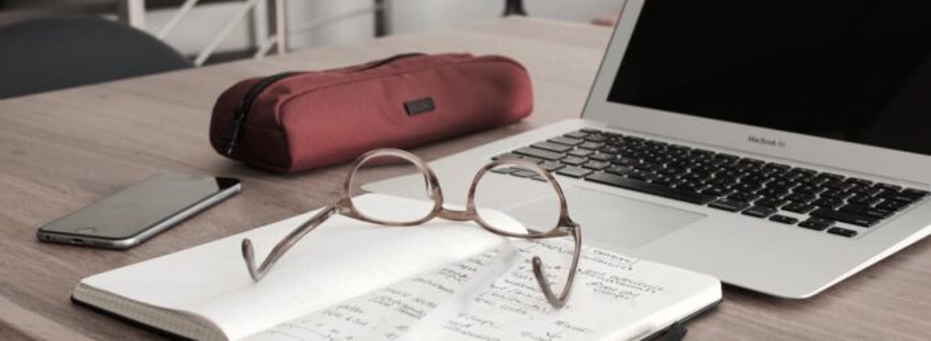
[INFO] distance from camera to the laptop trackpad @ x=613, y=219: 941 mm
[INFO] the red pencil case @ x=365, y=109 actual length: 182 mm
